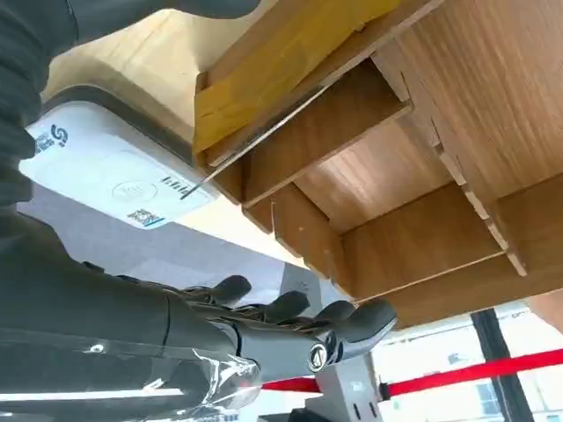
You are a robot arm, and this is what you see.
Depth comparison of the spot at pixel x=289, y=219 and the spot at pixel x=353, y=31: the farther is the spot at pixel x=289, y=219.
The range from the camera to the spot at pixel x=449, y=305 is 0.22 m.
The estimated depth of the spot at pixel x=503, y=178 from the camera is 0.22 m.
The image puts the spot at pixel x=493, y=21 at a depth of 0.16 m.
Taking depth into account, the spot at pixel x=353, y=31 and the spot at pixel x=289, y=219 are 0.11 m apart.
